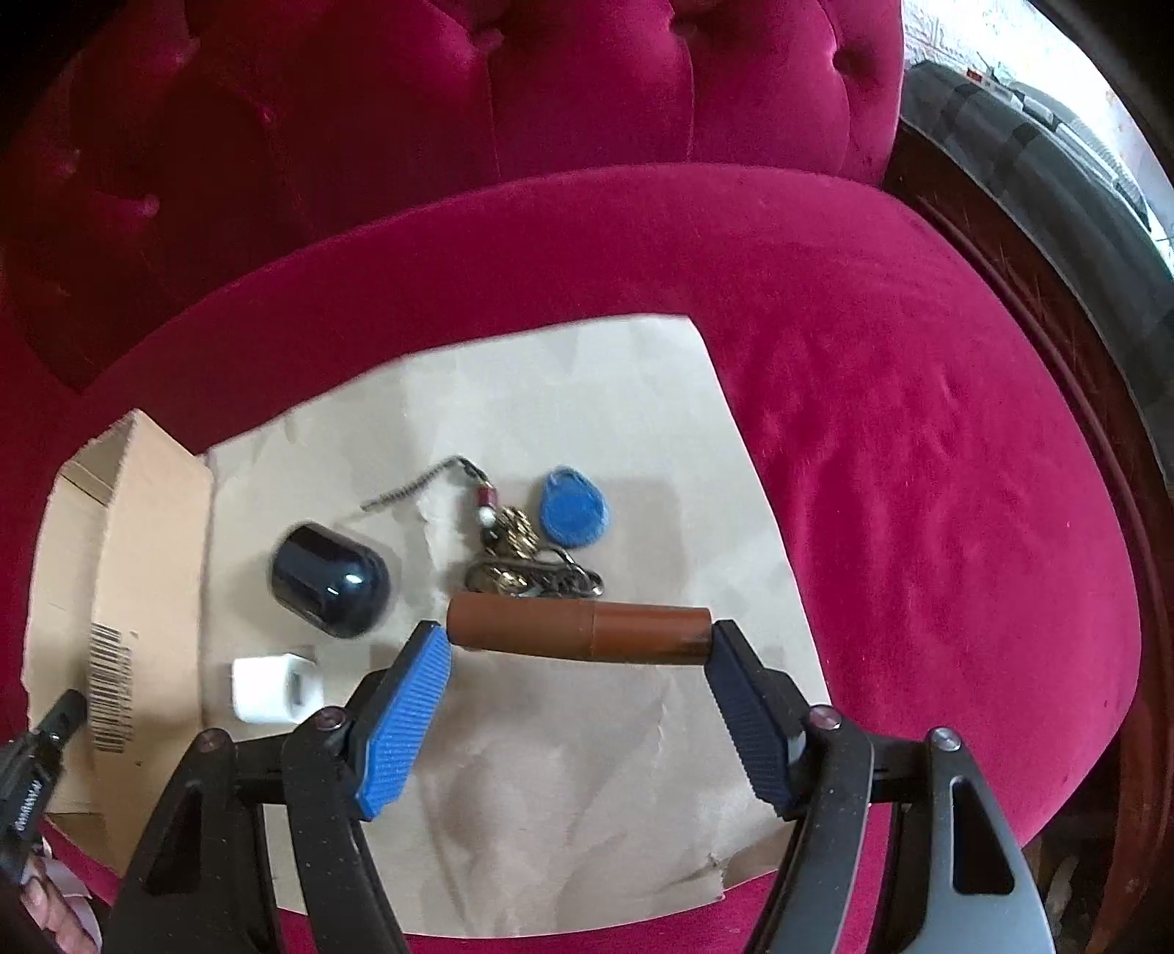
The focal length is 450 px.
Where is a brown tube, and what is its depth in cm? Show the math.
Location: (580, 633)
Edges: (577, 661), (582, 599)
Size in pixels = √((582 − 577)² + (661 − 599)²) = 62 px
Actual size ≈ 1.6 cm
Depth = focal length × actual size / size in pixels = 450 × 1.6 / 62 = 11.6 cm
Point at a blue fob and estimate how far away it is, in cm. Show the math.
Location: (573, 507)
Edges: (573, 469), (573, 550)
Size in pixels = 550 − 469 = 81 px
Actual size ≈ 3.3 cm
Depth = focal length × actual size / size in pixels = 450 × 3.3 / 81 = 18.3 cm
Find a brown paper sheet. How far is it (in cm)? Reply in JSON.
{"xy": [588, 771], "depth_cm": 13.7}
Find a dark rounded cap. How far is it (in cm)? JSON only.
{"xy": [329, 578], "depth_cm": 13.8}
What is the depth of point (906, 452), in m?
0.186
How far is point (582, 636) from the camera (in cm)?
11.2
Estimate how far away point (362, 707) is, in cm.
7.6
